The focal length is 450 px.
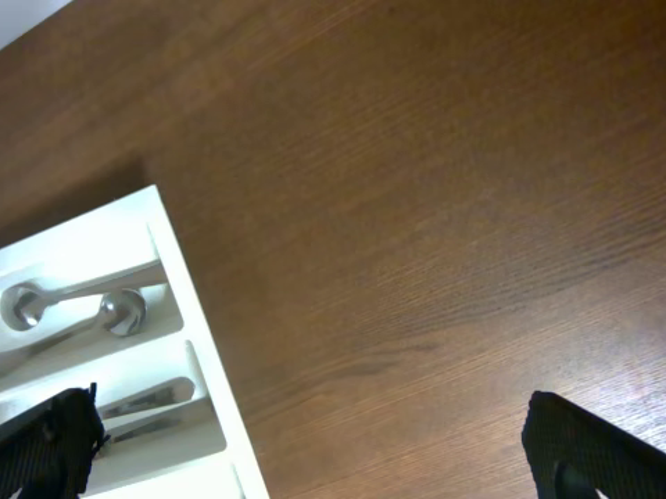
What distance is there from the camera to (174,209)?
0.40 metres

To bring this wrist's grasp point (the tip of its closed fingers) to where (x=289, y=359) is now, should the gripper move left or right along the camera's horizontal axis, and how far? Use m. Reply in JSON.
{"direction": "left", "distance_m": 0.033}

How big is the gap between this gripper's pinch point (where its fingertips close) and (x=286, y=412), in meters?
0.32

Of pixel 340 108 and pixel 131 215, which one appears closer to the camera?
pixel 131 215

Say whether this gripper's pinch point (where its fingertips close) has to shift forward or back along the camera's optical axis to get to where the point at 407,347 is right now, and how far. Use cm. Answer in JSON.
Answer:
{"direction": "forward", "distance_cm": 28.4}

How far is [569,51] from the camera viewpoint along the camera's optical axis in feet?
1.17

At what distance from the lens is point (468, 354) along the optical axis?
0.37 metres

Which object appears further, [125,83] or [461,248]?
[125,83]

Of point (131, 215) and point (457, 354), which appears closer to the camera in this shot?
point (131, 215)

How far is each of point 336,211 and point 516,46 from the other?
19.2cm

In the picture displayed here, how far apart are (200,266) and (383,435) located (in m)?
0.21

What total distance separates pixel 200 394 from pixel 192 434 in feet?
0.11

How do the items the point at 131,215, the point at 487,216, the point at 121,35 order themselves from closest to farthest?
the point at 131,215
the point at 487,216
the point at 121,35

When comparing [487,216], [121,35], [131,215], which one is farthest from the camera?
[121,35]

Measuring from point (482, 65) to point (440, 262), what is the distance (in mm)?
160

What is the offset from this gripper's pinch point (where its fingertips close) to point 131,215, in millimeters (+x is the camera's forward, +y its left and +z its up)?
(249, 153, 61)

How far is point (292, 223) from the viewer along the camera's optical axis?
1.262 feet

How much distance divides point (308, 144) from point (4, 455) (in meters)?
0.34

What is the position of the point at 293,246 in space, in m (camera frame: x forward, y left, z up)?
(0.385, 0.034, 0.003)

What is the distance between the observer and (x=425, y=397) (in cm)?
37.9

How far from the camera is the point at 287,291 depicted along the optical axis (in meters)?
0.39

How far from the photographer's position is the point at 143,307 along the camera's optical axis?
15.08 inches

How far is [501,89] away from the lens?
0.36m

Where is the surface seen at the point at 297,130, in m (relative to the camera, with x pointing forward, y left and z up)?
(0.381, 0.031, 0.101)

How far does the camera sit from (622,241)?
14.12 inches

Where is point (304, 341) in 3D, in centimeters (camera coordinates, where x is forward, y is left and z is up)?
(38.8, 2.5, -7.9)
